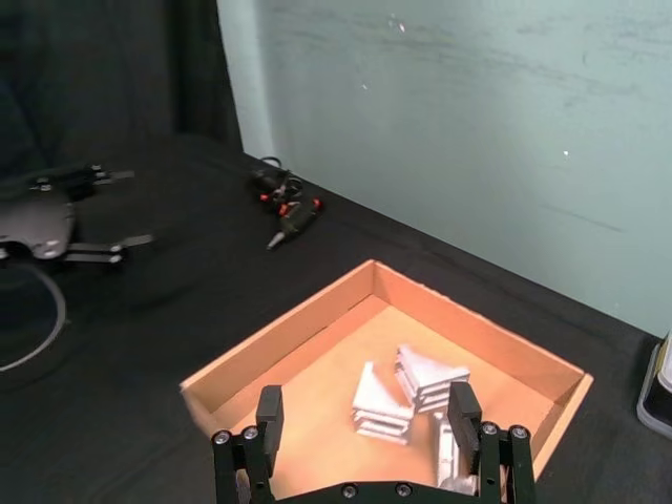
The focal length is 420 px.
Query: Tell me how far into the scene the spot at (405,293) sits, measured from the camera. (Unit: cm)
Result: about 37.7 cm
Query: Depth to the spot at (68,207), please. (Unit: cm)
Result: about 32.2 cm
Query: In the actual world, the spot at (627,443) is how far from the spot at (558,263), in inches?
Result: about 17.6 in
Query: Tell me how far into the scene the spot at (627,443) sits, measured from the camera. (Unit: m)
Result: about 0.283 m
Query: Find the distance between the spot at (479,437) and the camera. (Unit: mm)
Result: about 134 mm
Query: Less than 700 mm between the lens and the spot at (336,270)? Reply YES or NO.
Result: YES
